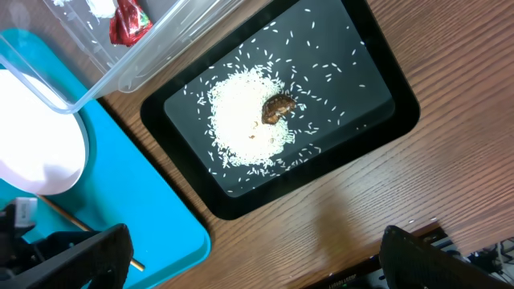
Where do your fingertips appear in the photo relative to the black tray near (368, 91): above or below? Below
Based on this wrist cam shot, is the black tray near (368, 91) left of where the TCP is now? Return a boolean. False
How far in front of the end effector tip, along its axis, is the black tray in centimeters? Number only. 22.5
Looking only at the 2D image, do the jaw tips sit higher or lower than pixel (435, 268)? Higher
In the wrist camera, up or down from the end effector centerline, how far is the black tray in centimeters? up: 0.2
